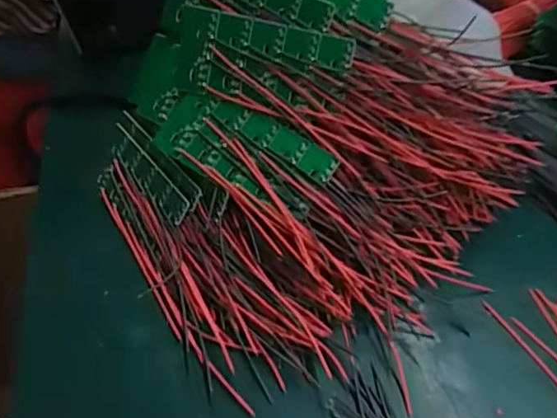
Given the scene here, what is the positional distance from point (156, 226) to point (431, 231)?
16.3 centimetres

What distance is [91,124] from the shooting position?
41.1 cm

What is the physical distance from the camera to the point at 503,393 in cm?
25.2

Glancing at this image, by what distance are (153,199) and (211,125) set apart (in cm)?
6.2

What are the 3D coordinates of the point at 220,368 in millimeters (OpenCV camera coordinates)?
(-28, 81, 290)

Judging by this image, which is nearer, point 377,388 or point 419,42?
point 377,388

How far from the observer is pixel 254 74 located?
0.310 meters

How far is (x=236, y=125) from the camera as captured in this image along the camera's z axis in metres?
0.316

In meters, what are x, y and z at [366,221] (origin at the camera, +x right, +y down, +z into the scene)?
(0.049, 0.007, 0.293)

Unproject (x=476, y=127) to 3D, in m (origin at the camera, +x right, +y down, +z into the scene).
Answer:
(0.111, -0.046, 0.288)

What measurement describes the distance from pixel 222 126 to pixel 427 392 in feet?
0.600

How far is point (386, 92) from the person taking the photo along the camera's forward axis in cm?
28.9

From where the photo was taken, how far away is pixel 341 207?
29.4 cm

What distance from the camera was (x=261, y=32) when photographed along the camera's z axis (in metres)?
0.308

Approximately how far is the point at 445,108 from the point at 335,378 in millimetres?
155

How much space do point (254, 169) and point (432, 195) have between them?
0.331 ft

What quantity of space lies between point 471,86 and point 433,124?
31 millimetres

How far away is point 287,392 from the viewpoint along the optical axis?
0.902 ft

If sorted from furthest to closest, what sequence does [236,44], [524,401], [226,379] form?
1. [236,44]
2. [226,379]
3. [524,401]

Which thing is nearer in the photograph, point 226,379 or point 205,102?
point 226,379

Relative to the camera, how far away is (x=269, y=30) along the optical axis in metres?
0.304

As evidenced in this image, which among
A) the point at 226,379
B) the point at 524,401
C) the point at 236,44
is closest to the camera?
the point at 524,401
